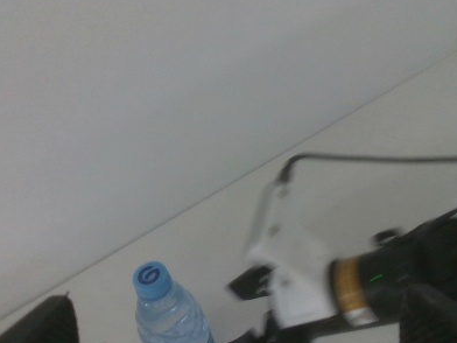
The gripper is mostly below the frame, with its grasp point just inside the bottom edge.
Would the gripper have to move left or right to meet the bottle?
Left
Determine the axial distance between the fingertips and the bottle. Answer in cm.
Around 30.0 centimetres
